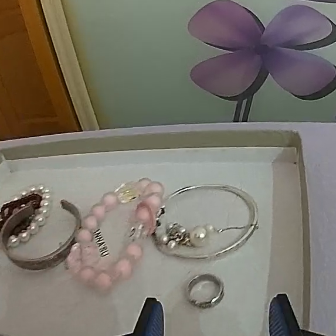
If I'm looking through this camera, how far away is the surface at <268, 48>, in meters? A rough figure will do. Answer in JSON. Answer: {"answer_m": 0.61}
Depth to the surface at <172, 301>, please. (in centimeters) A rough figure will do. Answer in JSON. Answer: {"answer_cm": 20}
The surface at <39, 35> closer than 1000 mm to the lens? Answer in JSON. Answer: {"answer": true}
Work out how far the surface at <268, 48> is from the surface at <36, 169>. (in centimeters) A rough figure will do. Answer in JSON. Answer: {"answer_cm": 46}
